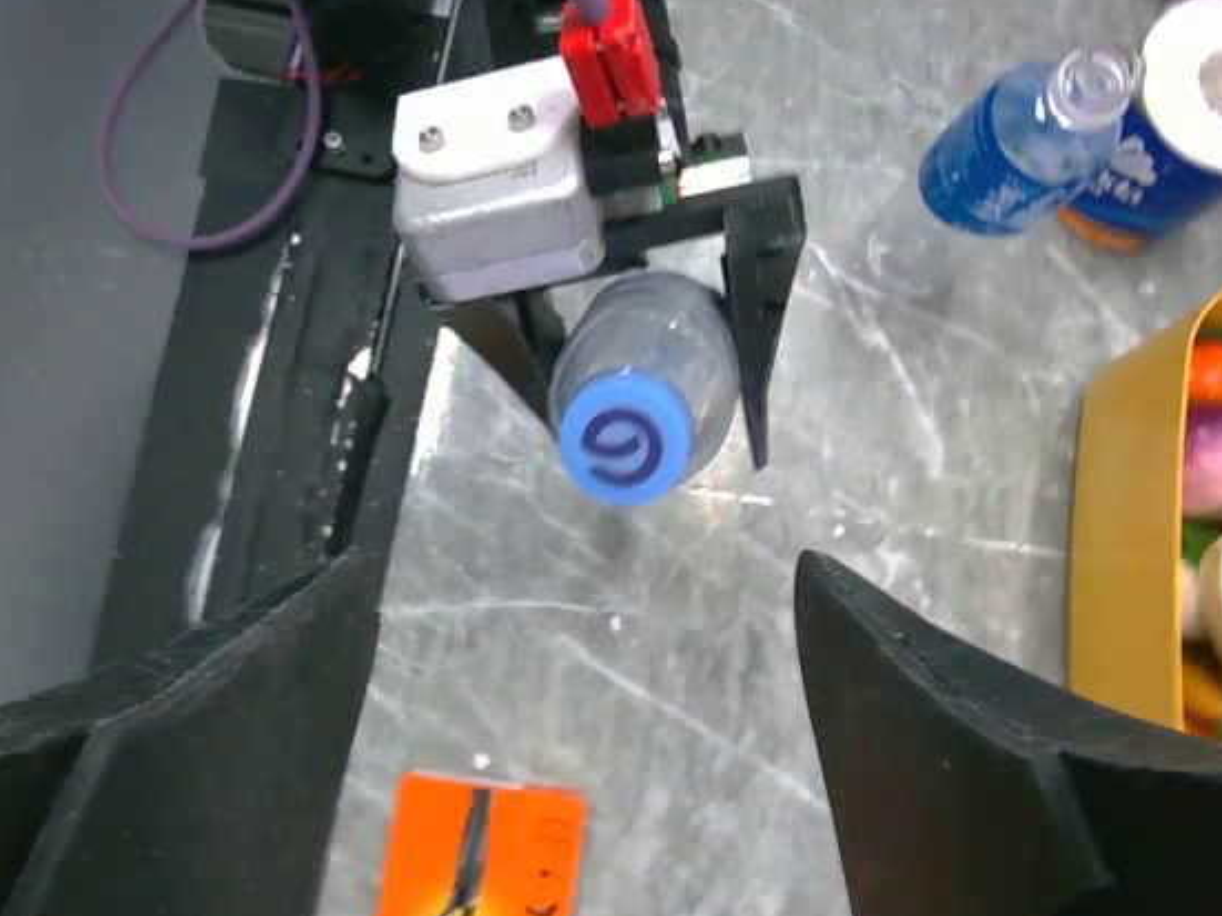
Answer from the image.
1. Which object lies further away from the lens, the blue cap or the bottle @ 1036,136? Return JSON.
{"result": "bottle"}
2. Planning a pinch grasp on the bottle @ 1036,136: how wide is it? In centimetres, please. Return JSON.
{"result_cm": 6.1}
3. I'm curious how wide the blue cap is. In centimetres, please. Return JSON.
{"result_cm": 3.1}
